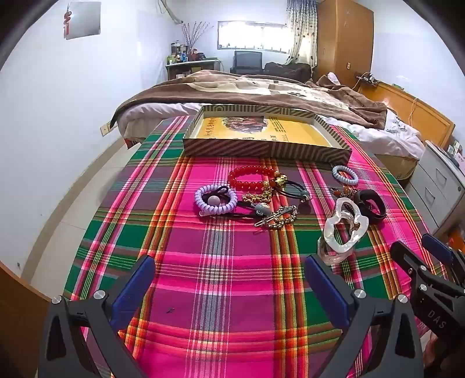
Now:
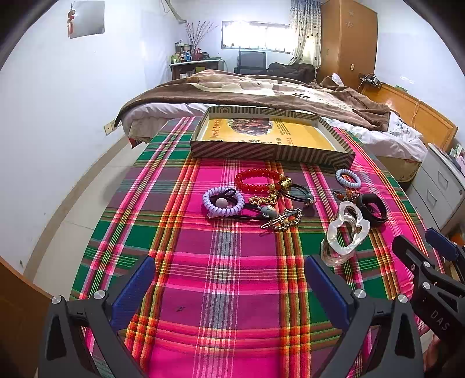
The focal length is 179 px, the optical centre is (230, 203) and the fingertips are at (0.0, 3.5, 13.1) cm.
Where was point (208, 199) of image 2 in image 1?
[200, 197]
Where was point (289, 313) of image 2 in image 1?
[284, 314]
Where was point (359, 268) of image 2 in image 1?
[358, 266]
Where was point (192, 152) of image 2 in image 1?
[186, 150]
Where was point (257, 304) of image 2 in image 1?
[251, 305]
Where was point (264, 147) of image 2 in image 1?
[259, 144]
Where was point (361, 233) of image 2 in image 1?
[360, 230]
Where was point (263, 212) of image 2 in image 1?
[257, 210]
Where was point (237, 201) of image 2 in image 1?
[230, 198]
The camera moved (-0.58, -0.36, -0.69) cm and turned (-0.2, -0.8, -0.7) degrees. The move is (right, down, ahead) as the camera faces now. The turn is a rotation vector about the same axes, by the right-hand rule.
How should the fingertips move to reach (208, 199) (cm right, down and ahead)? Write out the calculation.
Match in image 1: (200, 197)
Lens distortion: small
Corrected for the turn = (200, 197) rotated by (0.2, 0.8, 0.7) degrees = (203, 196)
Parallax in x = 203 − 208 = -5 px, too small to triangulate
Depth by eye ≈ 22.7 cm
Right of the camera = (x − centre x) × depth / focal length = (208 − 230) × 22.7 / 179 = -2.8 cm
Down from the camera = (y − centre y) × depth / focal length = (199 − 203) × 22.7 / 179 = -0.5 cm
From the fingertips = (right, down, depth) − fingertips = (-2.8, -0.5, 22.7) − (0.0, 3.5, 13.1) = (-2.8, -4.0, 9.6) cm
Between the fingers? no
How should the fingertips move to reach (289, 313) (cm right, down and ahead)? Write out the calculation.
Match in image 1: (284, 314)
Lens distortion: too large to triangulate
Depth by eye ≈ 13.8 cm
Right of the camera ≈ 5.5 cm
Down from the camera ≈ 10.3 cm
From the fingertips = (right, down, depth) − fingertips = (5.5, 10.3, 13.8) − (0.0, 3.5, 13.1) = (5.5, 6.8, 0.7) cm
Between the fingers? no
